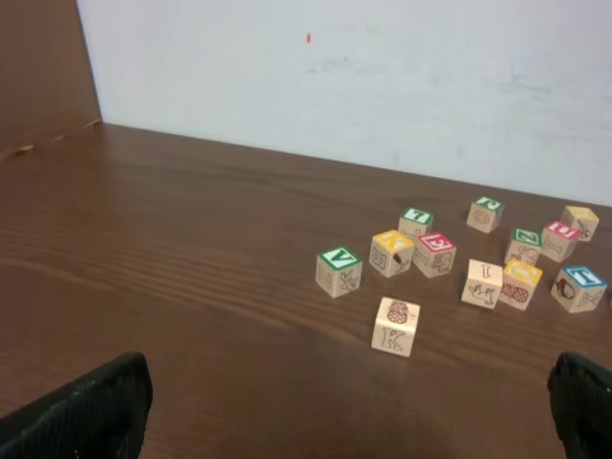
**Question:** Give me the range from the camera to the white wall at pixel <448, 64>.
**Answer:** Roughly 51.9 cm.

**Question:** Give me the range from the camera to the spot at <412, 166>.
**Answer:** Roughly 60.2 cm.

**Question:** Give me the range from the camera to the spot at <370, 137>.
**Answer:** Roughly 59.9 cm.

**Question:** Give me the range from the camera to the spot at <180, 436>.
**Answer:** Roughly 25.7 cm.

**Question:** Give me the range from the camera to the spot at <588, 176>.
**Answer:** Roughly 53.3 cm.

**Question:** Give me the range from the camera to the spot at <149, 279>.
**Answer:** Roughly 38.0 cm.

